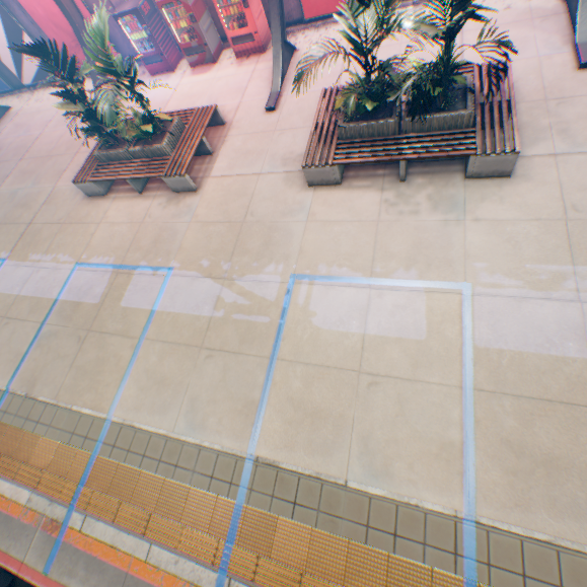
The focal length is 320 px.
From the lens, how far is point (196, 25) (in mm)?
10202

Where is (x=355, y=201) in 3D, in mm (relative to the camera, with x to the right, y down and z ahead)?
(1302, -1948, 6765)

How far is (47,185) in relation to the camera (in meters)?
10.8

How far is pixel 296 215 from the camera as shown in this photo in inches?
278

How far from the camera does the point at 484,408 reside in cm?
454

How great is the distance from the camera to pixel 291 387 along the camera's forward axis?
542 cm

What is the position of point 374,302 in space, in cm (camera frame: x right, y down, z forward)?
(141, 15, 566)

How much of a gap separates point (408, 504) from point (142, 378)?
196 inches

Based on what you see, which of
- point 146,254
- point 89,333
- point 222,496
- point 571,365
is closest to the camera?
point 571,365

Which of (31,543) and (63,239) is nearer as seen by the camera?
(31,543)

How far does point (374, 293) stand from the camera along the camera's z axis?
5736 mm

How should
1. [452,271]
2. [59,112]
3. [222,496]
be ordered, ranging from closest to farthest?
[222,496]
[452,271]
[59,112]

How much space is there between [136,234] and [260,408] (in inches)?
223

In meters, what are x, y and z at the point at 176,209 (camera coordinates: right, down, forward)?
(-3.01, -2.19, 8.29)

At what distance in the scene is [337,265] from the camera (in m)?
6.21

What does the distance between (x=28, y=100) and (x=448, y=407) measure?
2071 centimetres

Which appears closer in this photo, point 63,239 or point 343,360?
point 343,360

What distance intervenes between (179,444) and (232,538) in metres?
1.64

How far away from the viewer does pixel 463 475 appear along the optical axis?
4288 millimetres

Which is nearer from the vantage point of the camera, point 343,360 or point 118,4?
point 343,360

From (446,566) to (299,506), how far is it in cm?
189

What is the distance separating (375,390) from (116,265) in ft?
22.1

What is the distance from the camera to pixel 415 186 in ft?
21.4
